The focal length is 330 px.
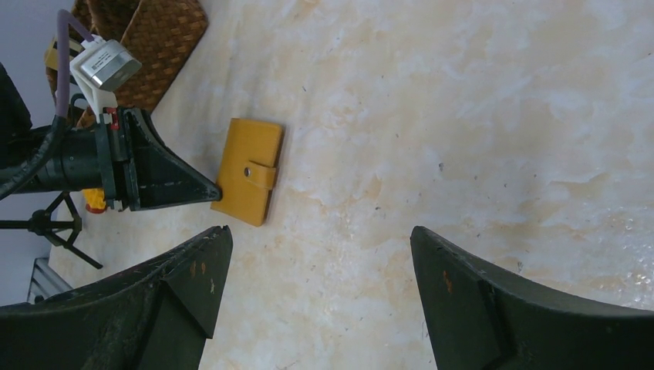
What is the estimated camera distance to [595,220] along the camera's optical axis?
0.637 ft

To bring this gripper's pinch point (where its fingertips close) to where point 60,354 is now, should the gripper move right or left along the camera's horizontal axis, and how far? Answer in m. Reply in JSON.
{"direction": "left", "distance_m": 0.040}

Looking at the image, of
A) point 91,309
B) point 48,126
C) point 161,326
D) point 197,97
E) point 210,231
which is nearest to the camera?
point 91,309

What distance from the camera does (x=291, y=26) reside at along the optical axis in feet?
1.143

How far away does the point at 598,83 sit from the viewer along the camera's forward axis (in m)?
0.200

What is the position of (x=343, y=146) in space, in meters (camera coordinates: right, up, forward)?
(0.015, 0.037, 0.298)

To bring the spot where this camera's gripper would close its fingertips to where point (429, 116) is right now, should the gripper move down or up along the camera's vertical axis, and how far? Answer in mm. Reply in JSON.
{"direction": "up", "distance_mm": 75}

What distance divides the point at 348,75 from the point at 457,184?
139mm

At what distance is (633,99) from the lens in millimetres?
190

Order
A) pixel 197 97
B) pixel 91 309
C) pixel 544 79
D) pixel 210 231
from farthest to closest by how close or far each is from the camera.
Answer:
pixel 197 97 > pixel 544 79 > pixel 210 231 > pixel 91 309

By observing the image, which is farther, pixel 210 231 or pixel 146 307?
pixel 210 231

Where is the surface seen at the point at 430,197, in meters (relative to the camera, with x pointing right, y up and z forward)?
(0.078, -0.008, 0.250)

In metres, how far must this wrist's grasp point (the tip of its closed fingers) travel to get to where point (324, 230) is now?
0.153

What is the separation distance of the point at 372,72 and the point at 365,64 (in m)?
0.011

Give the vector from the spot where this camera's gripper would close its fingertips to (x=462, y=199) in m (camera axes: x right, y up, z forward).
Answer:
(0.100, 0.012, 0.088)

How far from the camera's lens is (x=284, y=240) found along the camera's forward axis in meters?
0.325

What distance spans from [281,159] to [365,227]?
0.117 m

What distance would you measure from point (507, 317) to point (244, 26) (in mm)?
410

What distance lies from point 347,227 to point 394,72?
0.136 meters

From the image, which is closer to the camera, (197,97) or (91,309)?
(91,309)

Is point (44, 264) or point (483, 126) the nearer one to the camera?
point (483, 126)

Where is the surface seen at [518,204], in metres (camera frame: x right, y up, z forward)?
(0.125, -0.011, 0.217)

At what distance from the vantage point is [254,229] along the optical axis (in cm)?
34.9

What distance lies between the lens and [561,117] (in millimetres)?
209

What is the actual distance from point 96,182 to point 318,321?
24.5 centimetres

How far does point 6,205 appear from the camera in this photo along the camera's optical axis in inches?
25.29

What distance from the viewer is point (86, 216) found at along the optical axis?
580 mm
